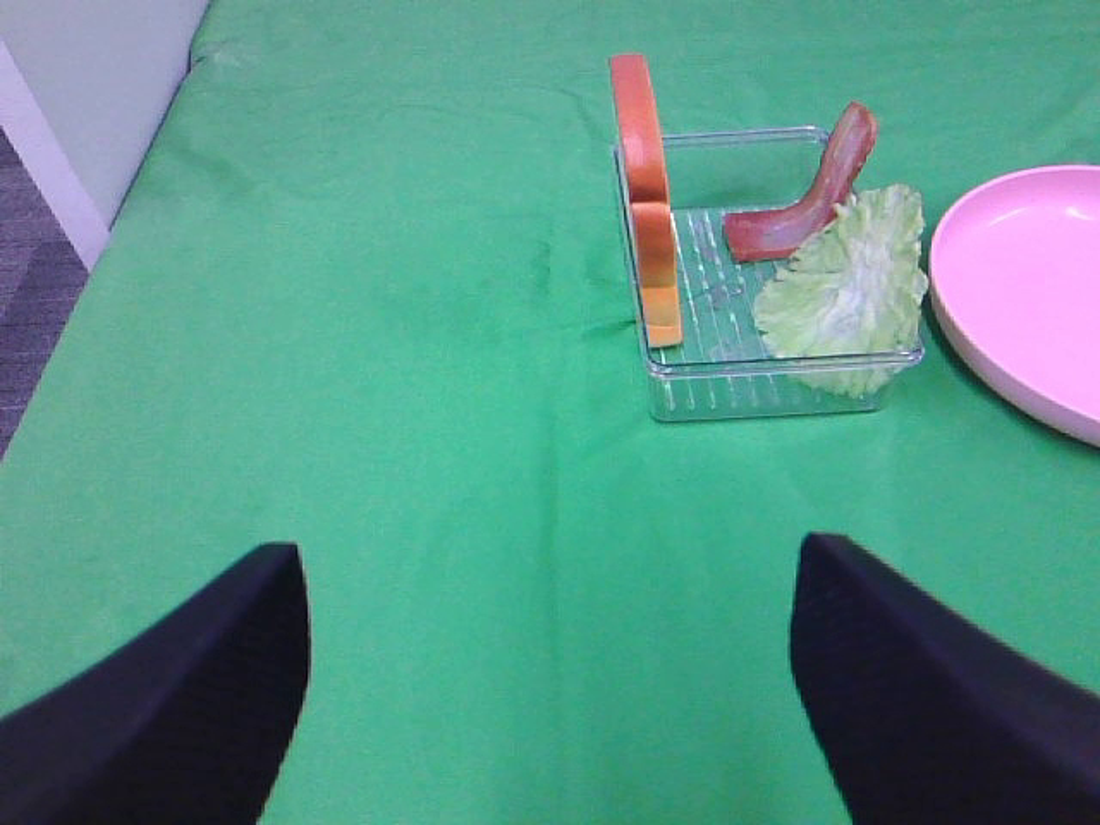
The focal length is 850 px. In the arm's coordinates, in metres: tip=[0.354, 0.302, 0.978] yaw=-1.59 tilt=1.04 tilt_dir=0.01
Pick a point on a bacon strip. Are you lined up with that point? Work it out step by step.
Bacon strip: at (769, 232)
Where the gripper would land, going straight down: below the image
Error right in the image ≈ 0.134 m
Error up in the image ≈ 0.349 m
Image right, in the arm's axes = (cos(yaw), sin(yaw)) = (cos(-1.59), sin(-1.59)) = (-0.019, -1.000)
Image up, in the arm's axes = (-sin(yaw), cos(yaw)) = (1.000, -0.019)
Move = error right × image right + error up × image up = 0.134 × (-0.019, -1.000) + 0.349 × (1.000, -0.019) = (0.346, -0.141) m
Goal = tip + move = (0.354, 0.302) + (0.346, -0.141) = (0.700, 0.161) m
Length of the move = √(0.346² + (-0.141)²) = 0.374 m
Lined up (within 0.02 m)? 0.374 ≥ 0.02, so no
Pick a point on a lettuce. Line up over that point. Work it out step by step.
Lettuce: at (846, 296)
Where the gripper would land, going straight down: below the image
Error right in the image ≈ 0.160 m
Error up in the image ≈ 0.274 m
Image right, in the arm's axes = (cos(yaw), sin(yaw)) = (cos(-1.59), sin(-1.59)) = (-0.019, -1.000)
Image up, in the arm's axes = (-sin(yaw), cos(yaw)) = (1.000, -0.019)
Move = error right × image right + error up × image up = 0.160 × (-0.019, -1.000) + 0.274 × (1.000, -0.019) = (0.271, -0.165) m
Goal = tip + move = (0.354, 0.302) + (0.271, -0.165) = (0.625, 0.137) m
Length of the move = √(0.271² + (-0.165)²) = 0.317 m
Already lined up (within 0.02 m)? 0.317 ≥ 0.02, so no
